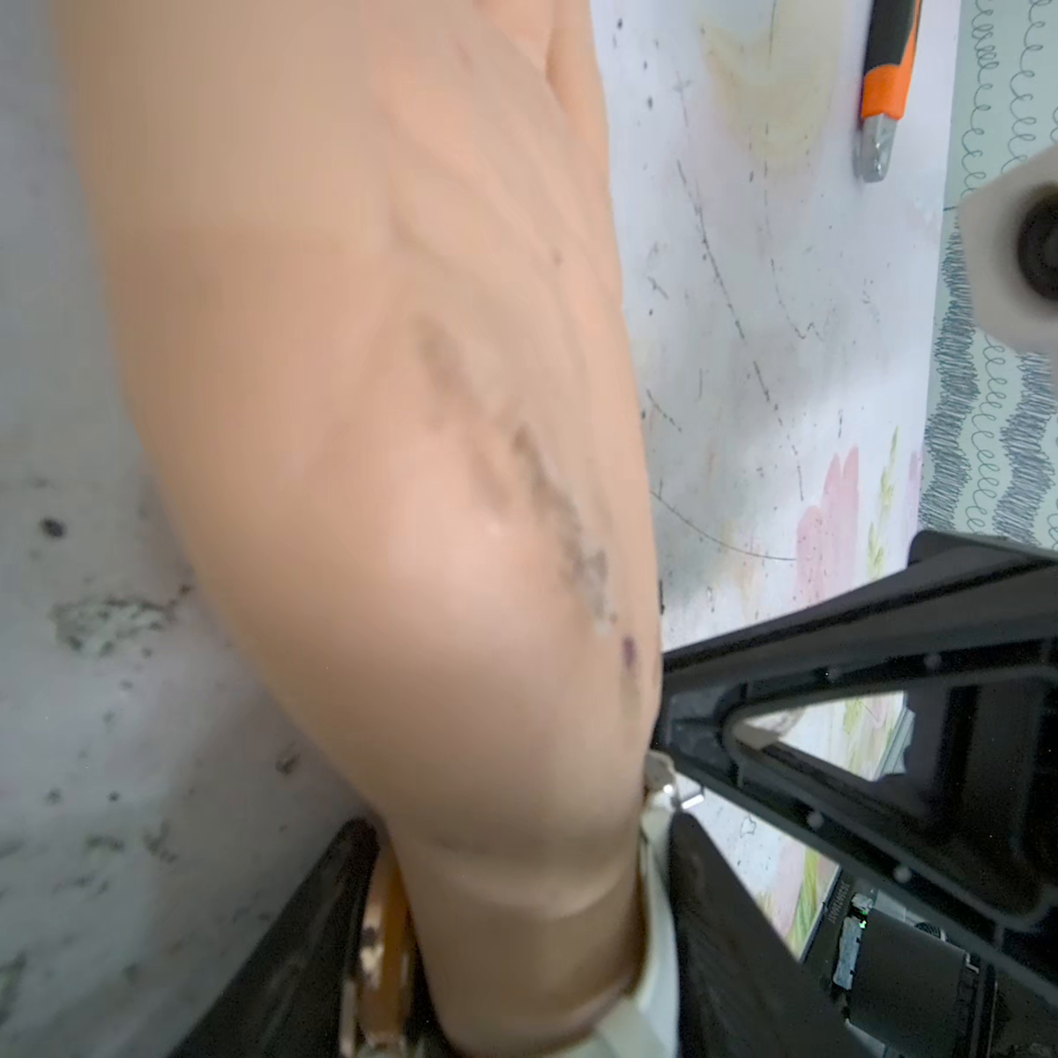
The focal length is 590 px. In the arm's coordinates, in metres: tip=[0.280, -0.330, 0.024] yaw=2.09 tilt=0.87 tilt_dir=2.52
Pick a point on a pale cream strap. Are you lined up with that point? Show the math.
Pale cream strap: pixel (662, 953)
Spot straight below the gripper: (464, 815)
Gap right in the image ≈ -0.004 m
Gap up in the image ≈ 0.003 m
Image right, in the arm's axes = (cos(yaw), sin(yaw)) = (cos(2.09), sin(2.09)) = (-0.496, 0.868)
Image up, in the arm's axes = (-sin(yaw), cos(yaw)) = (-0.868, -0.496)
Move = gap right × image right + gap up × image up = -0.004 × (-0.496, 0.868) + 0.003 × (-0.868, -0.496) = (-0.001, -0.005) m
Goal = tip + move = (0.280, -0.330) + (-0.001, -0.005) = (0.279, -0.335) m
Length of the move = √((-0.001)² + (-0.005)²) = 0.005 m
Lined up (within 0.02 m)? 0.005 < 0.02, so yes
